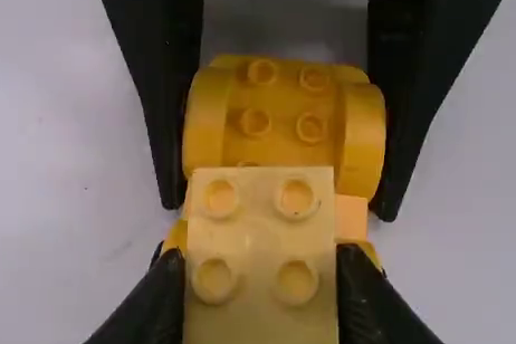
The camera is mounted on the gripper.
In a straight line, how far is the pale yellow four-stud brick at (x=259, y=322) from the fingertips? Tell me briefly. Looks like 0.012 m.
